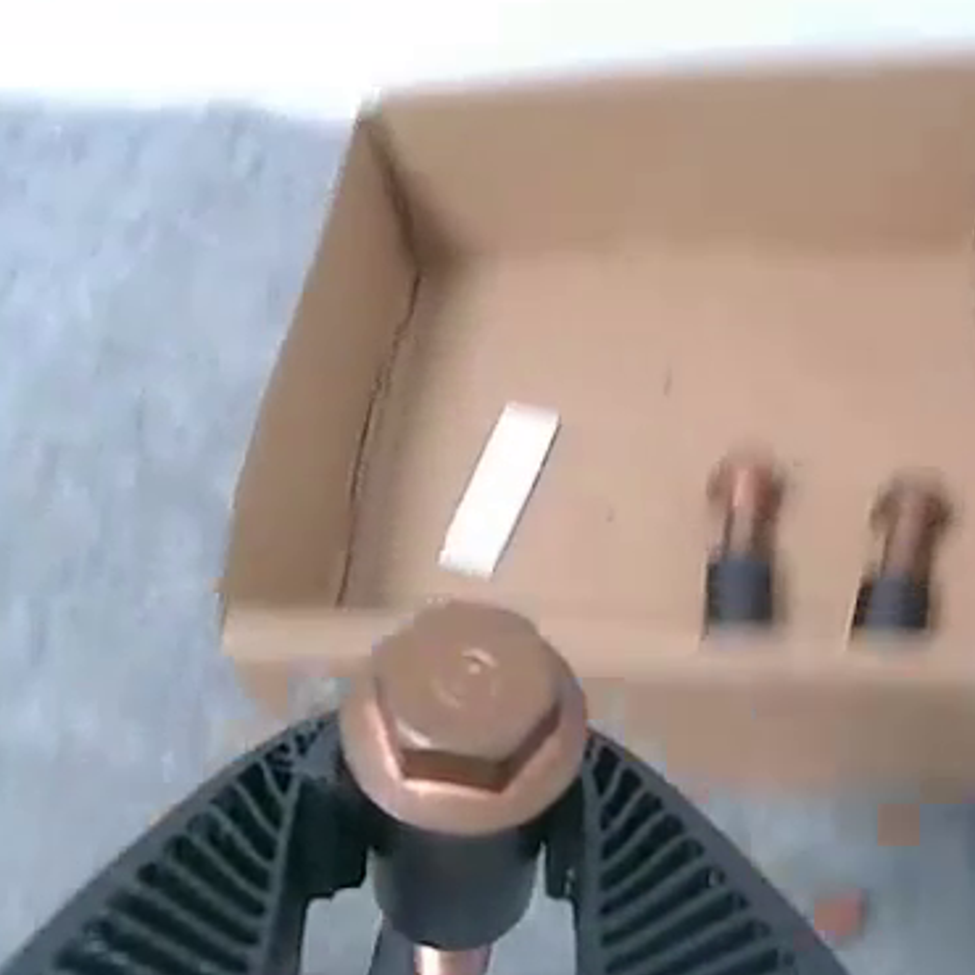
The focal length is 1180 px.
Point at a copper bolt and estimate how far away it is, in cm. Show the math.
Pixel: (465, 710)
Endpoints: (382, 642), (547, 808)
Size in the image = sqrt((547 - 382)^2 + (808 - 642)^2) = 234 px
True size ≈ 2.2 cm
Depth = focal length * true size / size in the image = 1180 * 2.2 / 234 = 11.1 cm
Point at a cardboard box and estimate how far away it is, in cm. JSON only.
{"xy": [799, 259], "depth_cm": 38.7}
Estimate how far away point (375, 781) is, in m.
0.111
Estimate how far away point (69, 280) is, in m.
0.443
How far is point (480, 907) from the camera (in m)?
0.124
